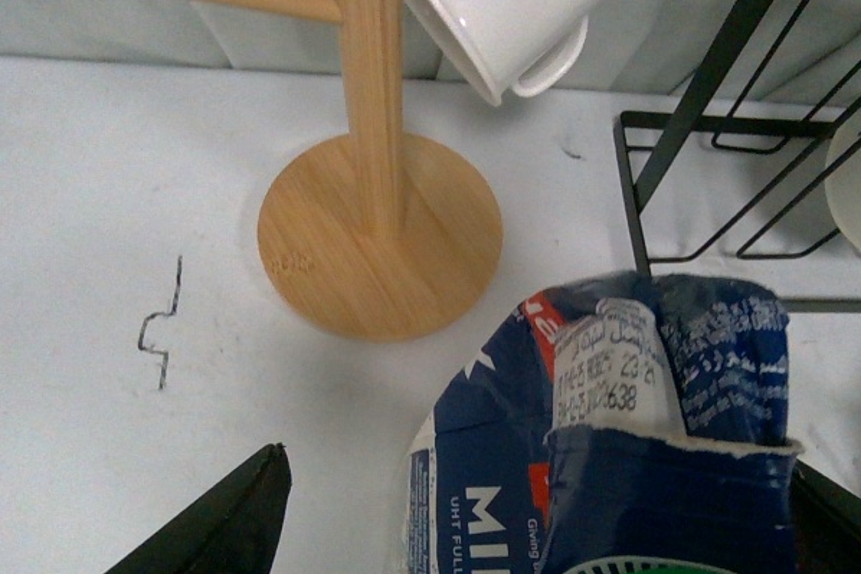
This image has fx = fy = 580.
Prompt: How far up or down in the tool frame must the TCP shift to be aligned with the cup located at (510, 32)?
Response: Up: 0.060 m.

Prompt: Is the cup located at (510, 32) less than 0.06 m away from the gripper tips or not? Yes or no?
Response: No.

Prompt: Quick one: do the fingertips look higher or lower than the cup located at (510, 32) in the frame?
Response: Lower.

